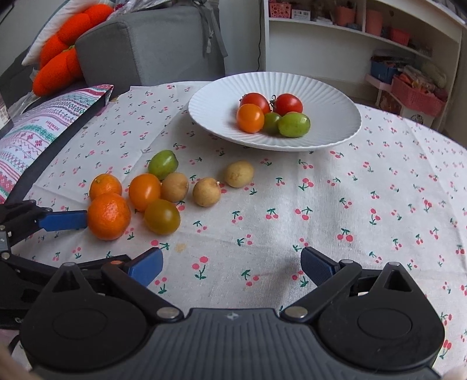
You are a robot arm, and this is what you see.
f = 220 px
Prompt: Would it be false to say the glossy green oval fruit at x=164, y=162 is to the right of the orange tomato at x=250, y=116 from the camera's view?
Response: Yes

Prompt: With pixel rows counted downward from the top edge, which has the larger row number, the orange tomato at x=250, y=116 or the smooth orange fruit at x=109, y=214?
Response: The smooth orange fruit

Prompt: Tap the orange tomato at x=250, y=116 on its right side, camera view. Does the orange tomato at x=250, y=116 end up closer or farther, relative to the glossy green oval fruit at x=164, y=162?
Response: Closer

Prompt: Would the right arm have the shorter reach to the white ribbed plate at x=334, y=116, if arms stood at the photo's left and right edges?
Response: Yes

